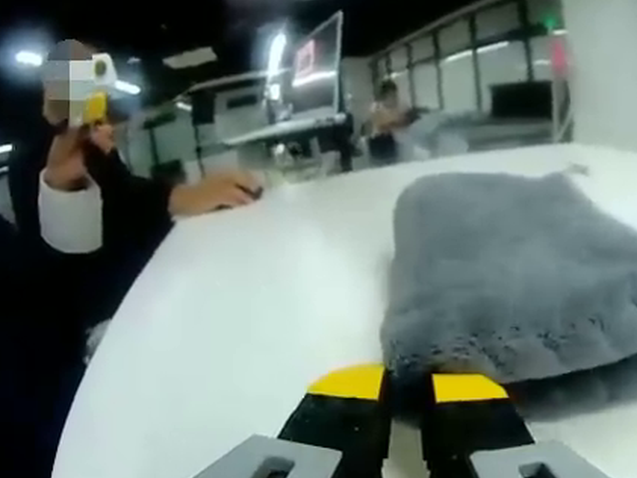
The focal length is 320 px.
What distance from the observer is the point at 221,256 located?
1.211 feet

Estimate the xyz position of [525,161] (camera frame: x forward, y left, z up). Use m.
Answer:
(0.586, -0.451, 0.172)

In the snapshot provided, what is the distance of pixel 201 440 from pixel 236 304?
13.3cm

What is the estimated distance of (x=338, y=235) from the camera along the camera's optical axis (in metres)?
0.359

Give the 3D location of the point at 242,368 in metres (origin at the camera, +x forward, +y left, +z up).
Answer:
(0.175, 0.047, -0.075)

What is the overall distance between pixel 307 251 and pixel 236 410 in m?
0.203

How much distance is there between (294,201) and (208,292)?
1.036ft

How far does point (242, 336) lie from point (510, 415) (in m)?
0.174

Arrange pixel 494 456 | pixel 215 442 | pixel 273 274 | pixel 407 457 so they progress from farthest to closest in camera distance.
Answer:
pixel 273 274 → pixel 215 442 → pixel 407 457 → pixel 494 456

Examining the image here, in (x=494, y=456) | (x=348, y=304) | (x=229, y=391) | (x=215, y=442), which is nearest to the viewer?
(x=494, y=456)

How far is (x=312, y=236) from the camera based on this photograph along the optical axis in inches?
14.50

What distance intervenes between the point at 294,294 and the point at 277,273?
51 mm

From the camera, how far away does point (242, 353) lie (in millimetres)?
189

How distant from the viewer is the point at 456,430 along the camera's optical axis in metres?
0.065

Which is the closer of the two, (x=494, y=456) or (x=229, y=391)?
(x=494, y=456)

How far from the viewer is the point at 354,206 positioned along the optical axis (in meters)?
0.460

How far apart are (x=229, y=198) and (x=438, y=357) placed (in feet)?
1.879

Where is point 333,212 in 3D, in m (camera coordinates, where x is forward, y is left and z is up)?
(0.454, -0.021, 0.037)

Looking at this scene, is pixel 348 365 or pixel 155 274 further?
pixel 155 274

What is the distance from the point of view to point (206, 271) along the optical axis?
1.089 ft

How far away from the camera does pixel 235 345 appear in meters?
0.198

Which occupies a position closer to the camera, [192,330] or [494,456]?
[494,456]

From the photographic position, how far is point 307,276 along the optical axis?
0.900 ft
